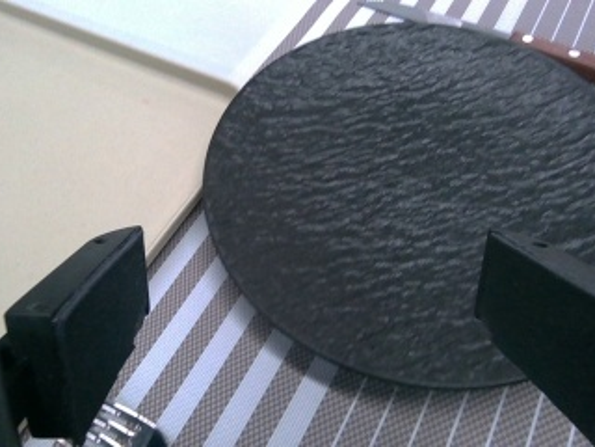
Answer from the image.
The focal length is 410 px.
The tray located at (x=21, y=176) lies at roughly 0.240 meters from the camera.
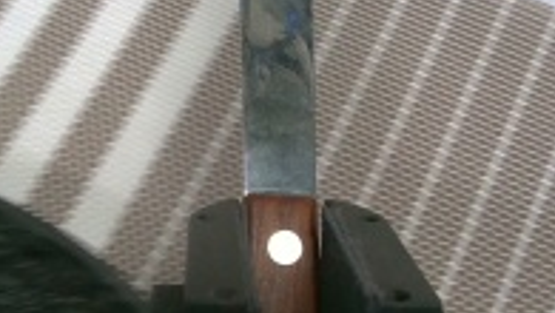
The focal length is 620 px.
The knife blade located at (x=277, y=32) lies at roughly 0.104 meters from the camera.
